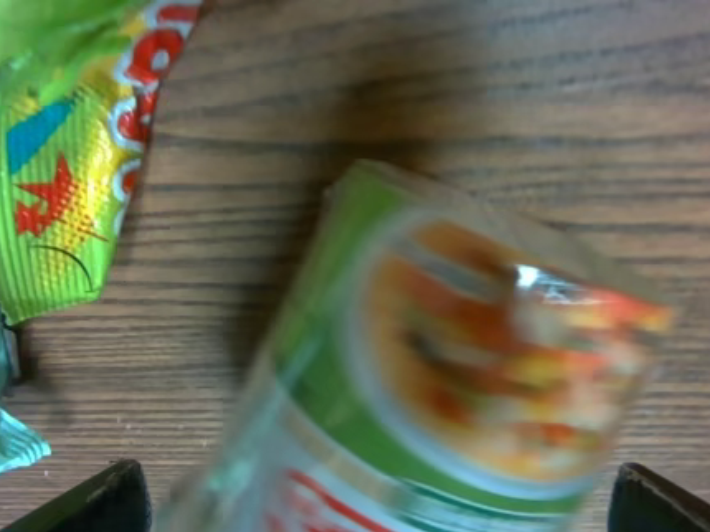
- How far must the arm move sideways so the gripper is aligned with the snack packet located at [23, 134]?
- 0.080 m left
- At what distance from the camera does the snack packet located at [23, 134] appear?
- 0.120 m
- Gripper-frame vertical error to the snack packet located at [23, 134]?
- 0.054 m up
